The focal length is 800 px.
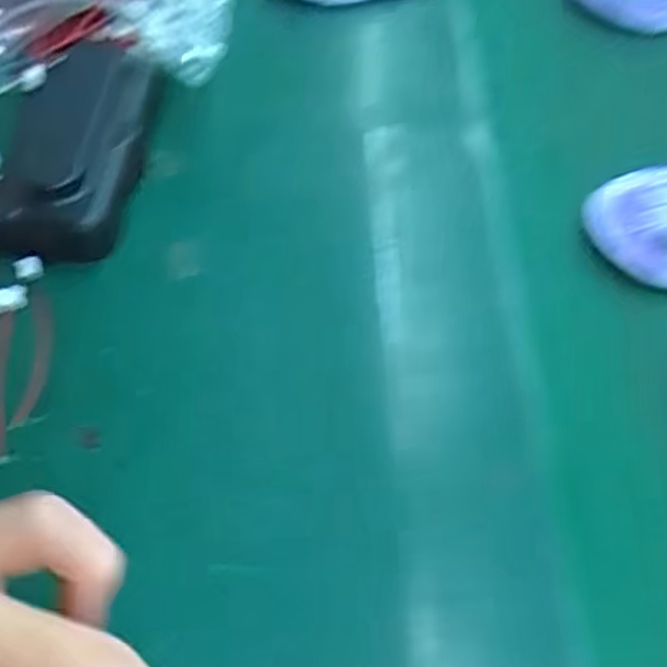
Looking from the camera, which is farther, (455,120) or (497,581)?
(455,120)

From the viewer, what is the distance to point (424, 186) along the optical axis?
1.107ft

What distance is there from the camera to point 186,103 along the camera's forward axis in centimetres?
33.2

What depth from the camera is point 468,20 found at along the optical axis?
0.408m

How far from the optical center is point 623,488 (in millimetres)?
305

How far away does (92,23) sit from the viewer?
33.7 centimetres

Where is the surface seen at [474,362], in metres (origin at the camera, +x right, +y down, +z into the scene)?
(0.052, 0.012, 0.309)

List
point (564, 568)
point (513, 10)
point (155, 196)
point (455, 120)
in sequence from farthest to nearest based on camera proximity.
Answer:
point (513, 10) → point (455, 120) → point (155, 196) → point (564, 568)

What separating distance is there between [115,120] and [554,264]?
186 millimetres

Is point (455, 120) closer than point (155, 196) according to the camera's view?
No

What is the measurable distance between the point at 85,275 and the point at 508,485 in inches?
7.04

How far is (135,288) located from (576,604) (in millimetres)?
198

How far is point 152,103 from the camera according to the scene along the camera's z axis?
1.082 feet

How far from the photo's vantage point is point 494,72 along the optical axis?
1.301ft

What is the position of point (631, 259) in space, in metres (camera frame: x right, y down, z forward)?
(0.116, -0.028, 0.333)

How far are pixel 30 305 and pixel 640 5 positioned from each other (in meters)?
0.323

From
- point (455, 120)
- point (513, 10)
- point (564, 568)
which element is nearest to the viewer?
point (564, 568)

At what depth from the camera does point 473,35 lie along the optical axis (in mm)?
405

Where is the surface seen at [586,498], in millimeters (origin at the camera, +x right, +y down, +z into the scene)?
(92, 61, 303)

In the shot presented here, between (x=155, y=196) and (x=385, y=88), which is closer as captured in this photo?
(x=155, y=196)

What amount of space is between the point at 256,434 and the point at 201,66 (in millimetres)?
153

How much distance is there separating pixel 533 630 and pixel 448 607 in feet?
0.098

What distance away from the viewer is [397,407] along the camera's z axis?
299mm
